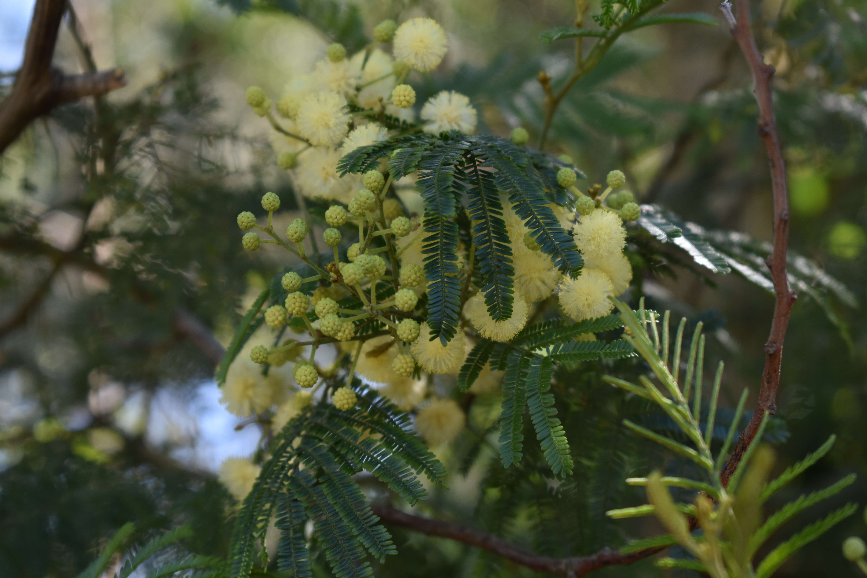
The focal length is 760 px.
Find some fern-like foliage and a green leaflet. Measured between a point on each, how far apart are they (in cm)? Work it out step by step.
Fern-like foliage: pixel (476, 193), depth ≈ 15.8 cm
Green leaflet: pixel (490, 243), depth ≈ 15.2 cm
Gap in the image plane ≈ 1.1 cm
Depth gap = 15.8 - 15.2 = 0.6 cm
Total distance = √(gap in the image plane² + depth gap²) = √(1.1² + 0.6²) = 1.3 cm
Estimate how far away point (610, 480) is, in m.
0.19
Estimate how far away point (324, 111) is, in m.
0.17
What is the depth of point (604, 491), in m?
0.19
